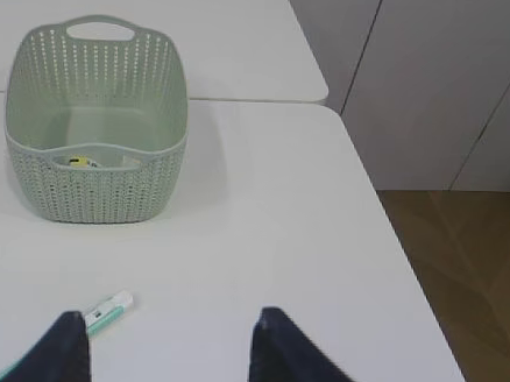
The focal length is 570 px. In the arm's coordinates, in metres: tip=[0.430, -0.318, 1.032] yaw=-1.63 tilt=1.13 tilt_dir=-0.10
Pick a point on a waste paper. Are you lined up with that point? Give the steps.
Waste paper: at (79, 161)
Spot straight below the gripper: below the picture
Gap right in the picture: about -0.045 m
Gap up in the picture: about 0.248 m
Picture right, in the arm's axes = (cos(yaw), sin(yaw)) = (cos(-1.63), sin(-1.63)) = (-0.059, -0.998)
Picture up, in the arm's axes = (-sin(yaw), cos(yaw)) = (0.998, -0.059)
Move = gap right * picture right + gap up * picture up = -0.045 * (-0.059, -0.998) + 0.248 * (0.998, -0.059) = (0.250, 0.030) m
New position = tip + move = (0.430, -0.318) + (0.250, 0.030) = (0.680, -0.288) m
Length of the move = sqrt(0.250^2 + 0.030^2) = 0.252 m
Lined up (within 0.02 m)? 0.252 >= 0.02, so no
